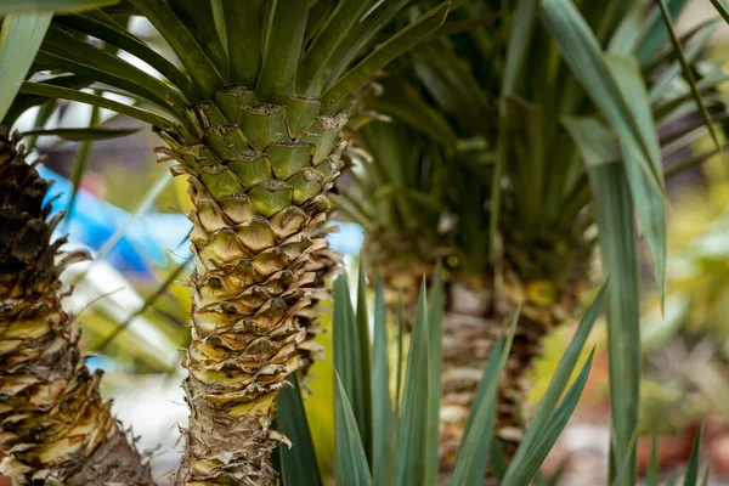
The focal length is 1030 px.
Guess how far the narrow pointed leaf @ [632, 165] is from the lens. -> 110.9cm
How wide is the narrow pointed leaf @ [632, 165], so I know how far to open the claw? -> 3.4cm
